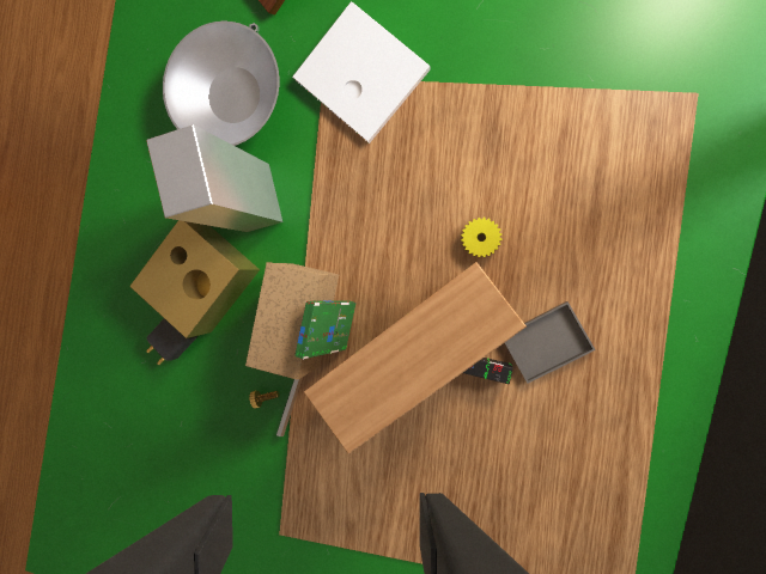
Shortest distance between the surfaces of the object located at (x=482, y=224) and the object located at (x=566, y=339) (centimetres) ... 7.8
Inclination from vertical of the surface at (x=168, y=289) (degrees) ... 90
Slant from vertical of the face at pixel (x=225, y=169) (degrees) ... 0
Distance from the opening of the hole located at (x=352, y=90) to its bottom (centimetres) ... 0.4
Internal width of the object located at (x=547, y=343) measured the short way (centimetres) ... 5.1
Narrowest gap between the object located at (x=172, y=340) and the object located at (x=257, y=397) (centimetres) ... 9.0
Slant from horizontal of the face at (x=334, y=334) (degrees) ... 78
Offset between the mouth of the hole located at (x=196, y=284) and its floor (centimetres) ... 2.8
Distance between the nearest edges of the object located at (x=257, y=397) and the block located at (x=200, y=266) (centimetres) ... 8.4
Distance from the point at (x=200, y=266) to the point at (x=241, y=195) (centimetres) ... 10.4
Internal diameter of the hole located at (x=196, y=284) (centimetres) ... 3.2
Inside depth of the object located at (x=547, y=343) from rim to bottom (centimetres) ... 0.8
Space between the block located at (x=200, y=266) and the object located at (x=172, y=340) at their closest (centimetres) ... 0.8
